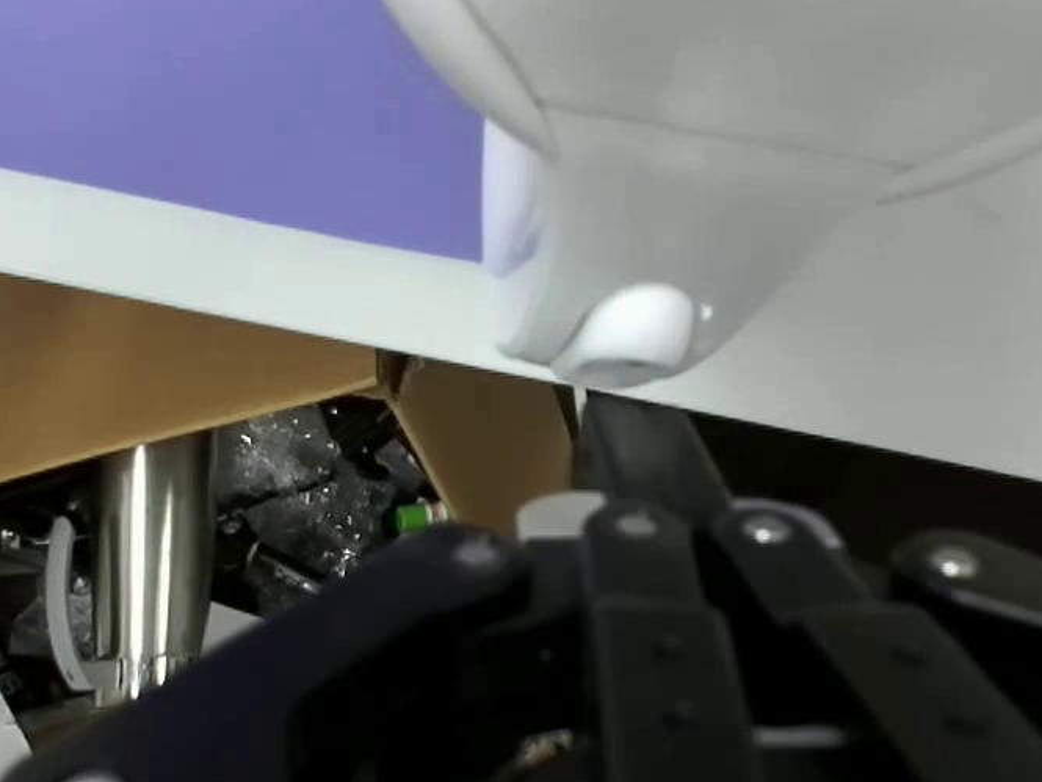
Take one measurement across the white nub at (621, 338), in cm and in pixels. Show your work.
Actual size ≈ 2.5 cm
Edge pixels: (555, 359), (694, 316)
Apparent size = √((694 − 555)² + (359 − 316)²) = 145 px
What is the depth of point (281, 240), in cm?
37.8
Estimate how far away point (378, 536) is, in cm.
104.6
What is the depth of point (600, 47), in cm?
14.0
